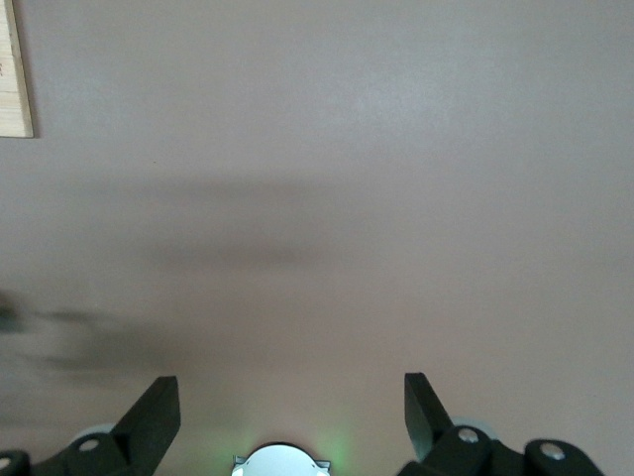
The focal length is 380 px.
<question>Compute the depth of the spot at [160, 188] in camera coordinates. Give it in millimetres.</question>
<answer>~596 millimeters</answer>
<question>how far away is the spot at [455, 91] from the camera in this shot
Give it in millimetres.</question>
<answer>~546 millimeters</answer>
<question>How far is the spot at [292, 460] from where the picture was taken, in millimetres?</question>
<answer>~703 millimeters</answer>
<question>Guess how far the spot at [319, 312] is from the lens. Give it in millimetres.</question>
<answer>~644 millimeters</answer>
